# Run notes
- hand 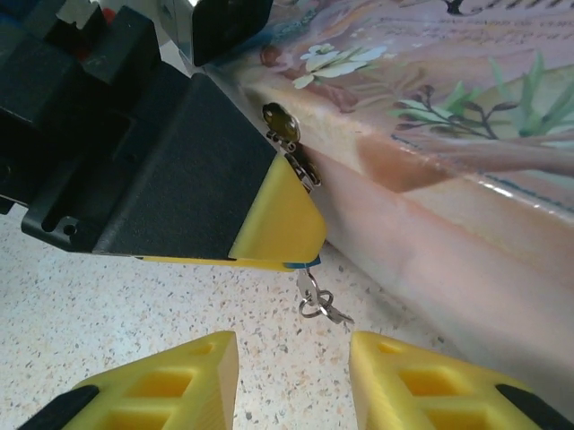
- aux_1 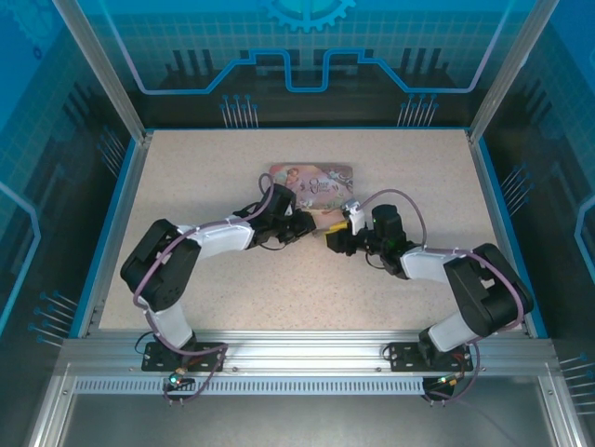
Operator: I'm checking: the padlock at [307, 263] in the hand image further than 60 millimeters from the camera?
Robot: Yes
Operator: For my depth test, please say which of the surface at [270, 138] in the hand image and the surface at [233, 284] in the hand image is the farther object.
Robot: The surface at [233, 284] in the hand image
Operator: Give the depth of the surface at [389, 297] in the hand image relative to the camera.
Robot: Approx. 181 millimeters
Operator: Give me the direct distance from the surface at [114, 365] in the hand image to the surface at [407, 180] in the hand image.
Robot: Approx. 230 millimeters
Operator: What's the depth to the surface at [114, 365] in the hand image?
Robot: Approx. 229 millimeters
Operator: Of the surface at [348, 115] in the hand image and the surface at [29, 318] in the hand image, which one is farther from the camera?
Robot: The surface at [29, 318] in the hand image
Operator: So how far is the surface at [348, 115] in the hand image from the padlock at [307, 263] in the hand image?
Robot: Approx. 58 millimeters
